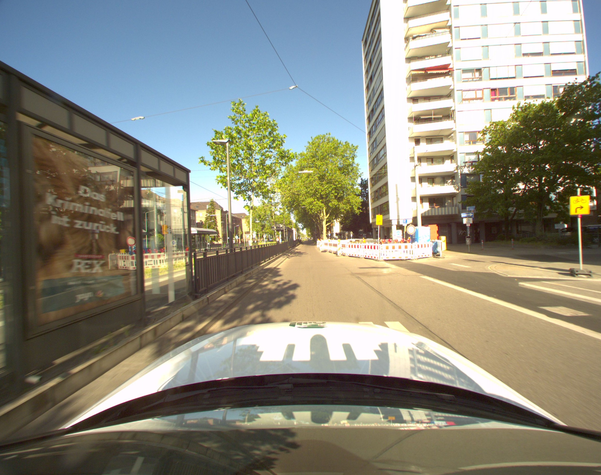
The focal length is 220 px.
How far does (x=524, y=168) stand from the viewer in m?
18.1

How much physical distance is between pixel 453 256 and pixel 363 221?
149 ft

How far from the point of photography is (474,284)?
6.84 metres

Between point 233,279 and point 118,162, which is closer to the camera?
point 118,162

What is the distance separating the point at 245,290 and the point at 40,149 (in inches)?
195

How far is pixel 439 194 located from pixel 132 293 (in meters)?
35.3

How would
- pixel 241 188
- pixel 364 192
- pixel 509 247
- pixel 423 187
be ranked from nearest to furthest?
pixel 241 188
pixel 509 247
pixel 423 187
pixel 364 192

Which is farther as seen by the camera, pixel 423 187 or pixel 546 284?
pixel 423 187

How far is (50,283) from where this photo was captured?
2.15 metres

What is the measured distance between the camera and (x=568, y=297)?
17.4 ft

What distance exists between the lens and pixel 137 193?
10.7 ft

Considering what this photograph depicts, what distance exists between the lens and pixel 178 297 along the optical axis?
4.35 metres

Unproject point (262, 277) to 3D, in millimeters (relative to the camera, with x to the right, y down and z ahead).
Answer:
(-1597, 1550, 8517)

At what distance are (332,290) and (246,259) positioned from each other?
12.5 feet

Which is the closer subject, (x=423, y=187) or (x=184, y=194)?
(x=184, y=194)

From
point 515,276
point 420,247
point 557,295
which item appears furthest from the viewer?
point 420,247

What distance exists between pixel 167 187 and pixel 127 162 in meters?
0.81

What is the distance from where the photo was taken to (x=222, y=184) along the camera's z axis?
11.0 metres

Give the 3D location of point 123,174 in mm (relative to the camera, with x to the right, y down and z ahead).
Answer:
(-2491, -832, 3086)

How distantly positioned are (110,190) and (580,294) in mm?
9814

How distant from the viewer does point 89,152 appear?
2558mm

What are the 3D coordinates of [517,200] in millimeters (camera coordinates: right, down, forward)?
(19846, -3278, 21000)

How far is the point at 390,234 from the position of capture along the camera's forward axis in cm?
4046
